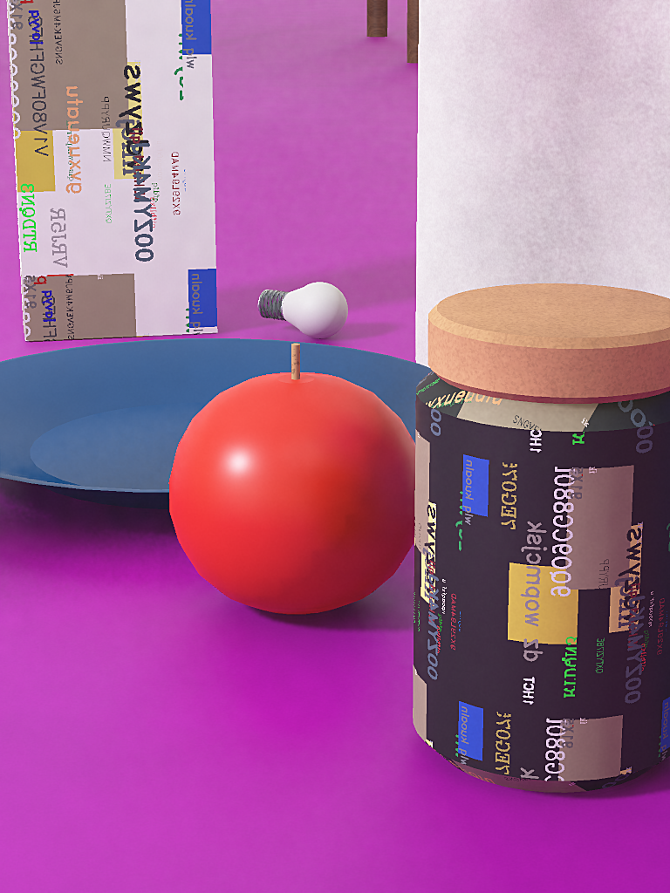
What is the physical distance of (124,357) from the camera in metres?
0.79

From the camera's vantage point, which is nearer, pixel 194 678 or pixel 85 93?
pixel 194 678

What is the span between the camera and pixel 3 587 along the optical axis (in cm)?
58.1

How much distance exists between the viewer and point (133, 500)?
2.108ft

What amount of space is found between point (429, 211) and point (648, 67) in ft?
0.50

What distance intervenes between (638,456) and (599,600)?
34 mm

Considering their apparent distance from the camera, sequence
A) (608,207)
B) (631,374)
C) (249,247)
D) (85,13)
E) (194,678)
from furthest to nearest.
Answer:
(249,247), (85,13), (608,207), (194,678), (631,374)

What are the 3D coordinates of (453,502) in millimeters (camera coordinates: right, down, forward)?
(27, 13, 436)

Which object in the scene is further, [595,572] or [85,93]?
[85,93]

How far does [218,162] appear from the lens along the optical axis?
144.3cm

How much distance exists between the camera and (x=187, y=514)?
1.767 feet

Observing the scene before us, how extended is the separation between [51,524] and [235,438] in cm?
13.0

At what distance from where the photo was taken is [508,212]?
2.536 feet

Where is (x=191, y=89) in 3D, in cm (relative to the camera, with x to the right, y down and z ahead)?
(-6.5, -16.2, 86.7)

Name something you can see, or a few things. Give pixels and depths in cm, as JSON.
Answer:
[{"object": "bulb", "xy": [307, 309], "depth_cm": 87.8}]

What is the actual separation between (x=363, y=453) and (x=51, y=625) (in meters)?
0.10

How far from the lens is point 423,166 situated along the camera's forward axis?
0.82 meters

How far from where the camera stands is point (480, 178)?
785mm
